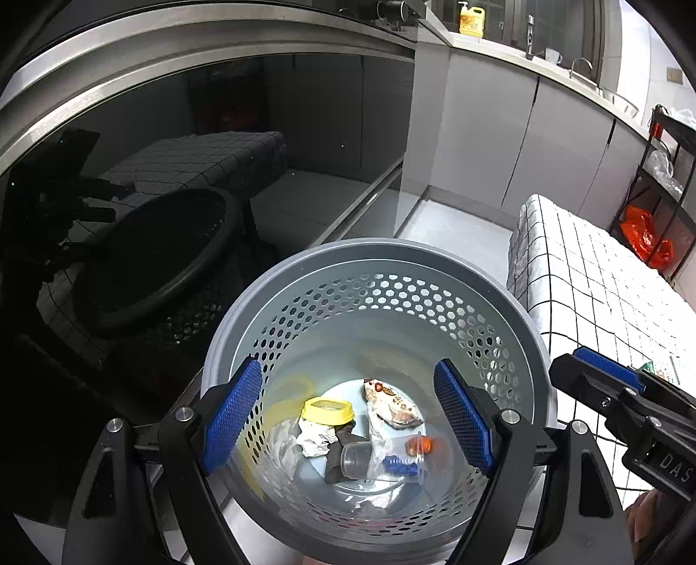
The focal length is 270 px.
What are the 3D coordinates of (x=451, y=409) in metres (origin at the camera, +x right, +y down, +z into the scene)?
(0.040, 0.046, 0.091)

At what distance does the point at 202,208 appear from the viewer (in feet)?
0.61

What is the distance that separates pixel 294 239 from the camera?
32.7 centimetres

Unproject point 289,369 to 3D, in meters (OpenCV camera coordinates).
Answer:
(-0.066, 0.087, 0.283)

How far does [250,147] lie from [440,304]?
240 millimetres

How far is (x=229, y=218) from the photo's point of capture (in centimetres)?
21.8

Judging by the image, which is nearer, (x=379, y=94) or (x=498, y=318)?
(x=498, y=318)

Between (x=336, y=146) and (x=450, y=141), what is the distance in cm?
87.1

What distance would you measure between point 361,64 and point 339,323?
1.142 ft

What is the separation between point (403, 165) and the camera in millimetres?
632

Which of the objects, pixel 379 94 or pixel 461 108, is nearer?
pixel 379 94

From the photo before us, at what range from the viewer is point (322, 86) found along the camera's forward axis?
229 millimetres

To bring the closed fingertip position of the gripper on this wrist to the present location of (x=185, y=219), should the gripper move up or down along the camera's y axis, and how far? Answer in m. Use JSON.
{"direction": "up", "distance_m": 0.091}

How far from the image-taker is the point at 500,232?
1052 mm

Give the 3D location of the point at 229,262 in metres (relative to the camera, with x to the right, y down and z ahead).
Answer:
(-0.116, -0.028, 0.241)

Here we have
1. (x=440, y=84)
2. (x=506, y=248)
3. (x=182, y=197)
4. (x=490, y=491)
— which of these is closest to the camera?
(x=490, y=491)

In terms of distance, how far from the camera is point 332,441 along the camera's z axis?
324mm

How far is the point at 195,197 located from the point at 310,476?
0.36 m

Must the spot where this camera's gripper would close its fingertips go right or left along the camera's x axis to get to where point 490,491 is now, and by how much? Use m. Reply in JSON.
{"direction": "right", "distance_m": 0.034}

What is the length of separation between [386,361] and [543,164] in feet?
3.39

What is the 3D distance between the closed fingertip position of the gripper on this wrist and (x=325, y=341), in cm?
18.5

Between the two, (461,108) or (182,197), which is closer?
(182,197)

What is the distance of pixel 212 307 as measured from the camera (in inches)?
9.64

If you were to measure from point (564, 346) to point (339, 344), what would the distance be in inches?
10.34

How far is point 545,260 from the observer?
11.27 inches

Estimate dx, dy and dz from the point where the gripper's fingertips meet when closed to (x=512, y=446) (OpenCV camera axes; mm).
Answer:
(47, 9, -75)

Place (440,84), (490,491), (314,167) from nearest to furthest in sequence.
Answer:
1. (490,491)
2. (314,167)
3. (440,84)
